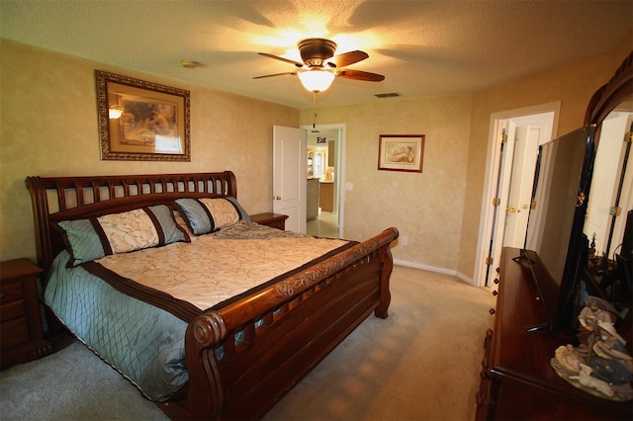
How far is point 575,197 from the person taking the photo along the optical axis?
1288 mm

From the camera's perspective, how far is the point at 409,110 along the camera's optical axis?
4227 mm

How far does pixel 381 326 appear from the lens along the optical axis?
2877 millimetres

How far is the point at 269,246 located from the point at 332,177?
24.2 ft

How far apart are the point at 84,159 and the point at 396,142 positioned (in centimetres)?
368

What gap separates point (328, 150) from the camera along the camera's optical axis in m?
10.2

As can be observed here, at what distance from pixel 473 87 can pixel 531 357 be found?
10.6 feet

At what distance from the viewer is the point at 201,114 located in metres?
3.68

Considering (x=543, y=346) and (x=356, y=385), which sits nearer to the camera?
(x=543, y=346)

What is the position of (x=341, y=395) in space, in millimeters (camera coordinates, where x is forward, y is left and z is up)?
(2010, -167, -1226)

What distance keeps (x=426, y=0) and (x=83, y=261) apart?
2881 mm

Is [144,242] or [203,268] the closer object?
[203,268]

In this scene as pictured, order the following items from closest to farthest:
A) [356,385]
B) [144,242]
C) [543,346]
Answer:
[543,346], [356,385], [144,242]

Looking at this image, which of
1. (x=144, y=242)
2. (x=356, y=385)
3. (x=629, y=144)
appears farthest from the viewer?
(x=144, y=242)

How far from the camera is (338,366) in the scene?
90.6 inches

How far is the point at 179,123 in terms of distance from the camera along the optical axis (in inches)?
136

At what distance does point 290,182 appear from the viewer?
4.85m

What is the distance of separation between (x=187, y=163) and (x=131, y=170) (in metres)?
0.63

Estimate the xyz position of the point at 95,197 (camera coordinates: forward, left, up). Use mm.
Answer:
(2781, 2022, 122)

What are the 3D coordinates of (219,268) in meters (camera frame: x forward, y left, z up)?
(2.23, 0.71, -0.42)

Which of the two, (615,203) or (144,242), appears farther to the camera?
(144,242)

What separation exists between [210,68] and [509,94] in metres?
3.09

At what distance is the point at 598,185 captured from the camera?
1.90 m
